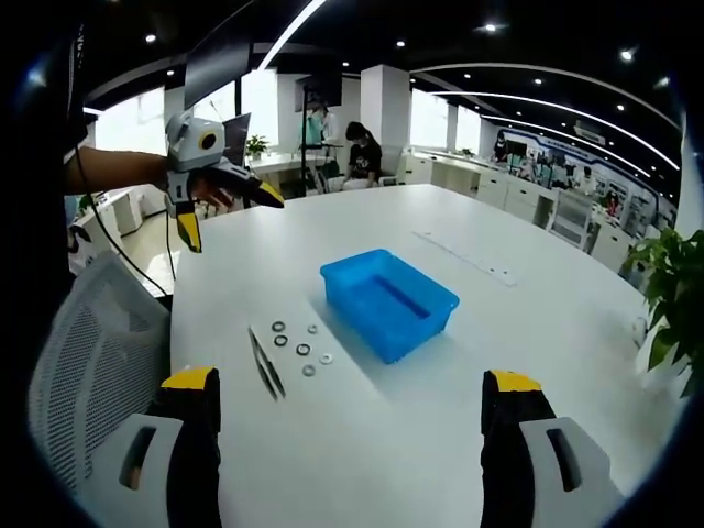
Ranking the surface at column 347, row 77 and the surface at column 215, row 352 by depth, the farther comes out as the surface at column 347, row 77.
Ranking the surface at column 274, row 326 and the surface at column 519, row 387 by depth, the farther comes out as the surface at column 274, row 326.
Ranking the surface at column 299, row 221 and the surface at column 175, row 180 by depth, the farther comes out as the surface at column 299, row 221.
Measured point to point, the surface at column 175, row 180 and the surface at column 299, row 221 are 422 millimeters apart.
